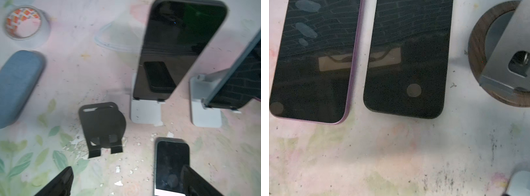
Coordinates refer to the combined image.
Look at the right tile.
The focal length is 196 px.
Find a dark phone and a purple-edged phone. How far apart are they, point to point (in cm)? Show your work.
Dark phone: at (410, 36), depth ≈ 18.2 cm
Purple-edged phone: at (316, 41), depth ≈ 18.2 cm
Gap across the image ≈ 8.7 cm
Depth gap = 18.2 − 18.2 = 0.0 cm
Total distance = √(gap across the image² + depth gap²) = √(8.7² + 0.0²) = 8.7 cm
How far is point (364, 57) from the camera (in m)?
0.187
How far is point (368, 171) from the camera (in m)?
0.170
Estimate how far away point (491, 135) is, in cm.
17.2
